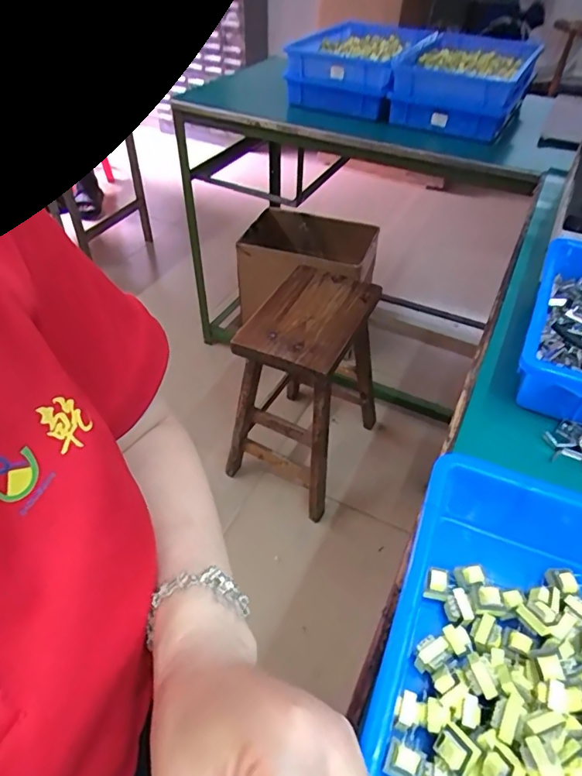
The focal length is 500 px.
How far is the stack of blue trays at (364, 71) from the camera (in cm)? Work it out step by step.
Edges: (287, 45), (415, 45)
True size ≈ 29.2 cm
Size in pixels = 415 - 287 = 128 px
Depth = focal length · true size / size in pixels = 500 · 29.2 / 128 = 114.1 cm
